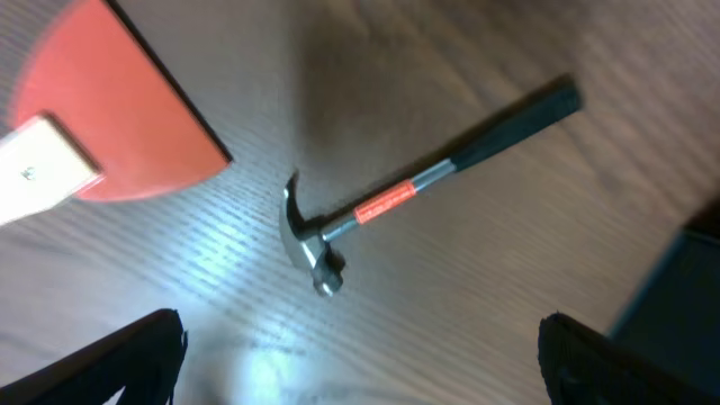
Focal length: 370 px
### Alignment to the orange scraper, two components please: lateral and vertical. Give it in mm. Reply in plain English.
Just 123 millimetres to the left and 21 millimetres up.

### need to line the fingers up with the hammer, which way, left or right? Reply in plain English.
Left!

### what's the forward distance to the hammer from the fingertips along the gripper's pointing direction
Give it in mm. Reply in plain English.
97 millimetres forward.

